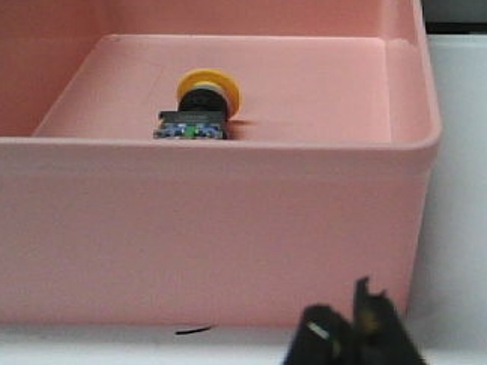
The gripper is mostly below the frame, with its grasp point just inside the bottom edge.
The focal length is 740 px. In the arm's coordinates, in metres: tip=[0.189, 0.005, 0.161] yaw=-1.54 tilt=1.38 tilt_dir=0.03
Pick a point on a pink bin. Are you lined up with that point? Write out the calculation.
Pink bin: at (148, 236)
Going straight down, the gripper lands: below the picture
Gap right in the picture ~ -0.080 m
Gap up in the picture ~ 0.150 m
Picture right, in the arm's axes = (cos(yaw), sin(yaw)) = (cos(-1.54), sin(-1.54)) = (0.031, -1.000)
Picture up, in the arm's axes = (-sin(yaw), cos(yaw)) = (1.000, 0.031)
Move = gap right * picture right + gap up * picture up = -0.080 * (0.031, -1.000) + 0.150 * (1.000, 0.031) = (0.148, 0.085) m
Target = tip + move = (0.189, 0.005) + (0.148, 0.085) = (0.337, 0.090) m
Distance to move = sqrt(0.148**2 + 0.085**2) = 0.171 m
Lined up (within 0.02 m)? 0.171 >= 0.02, so no
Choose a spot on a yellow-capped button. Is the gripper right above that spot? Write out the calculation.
Yellow-capped button: at (203, 104)
Going straight down, the gripper lands: below the picture
Gap right in the picture ~ -0.083 m
Gap up in the picture ~ 0.296 m
Picture right, in the arm's axes = (cos(yaw), sin(yaw)) = (cos(-1.54), sin(-1.54)) = (0.031, -1.000)
Picture up, in the arm's axes = (-sin(yaw), cos(yaw)) = (1.000, 0.031)
Move = gap right * picture right + gap up * picture up = -0.083 * (0.031, -1.000) + 0.296 * (1.000, 0.031) = (0.293, 0.092) m
Target = tip + move = (0.189, 0.005) + (0.293, 0.092) = (0.482, 0.097) m
Distance to move = sqrt(0.293**2 + 0.092**2) = 0.307 m
Lined up (within 0.02 m)? 0.307 >= 0.02, so no
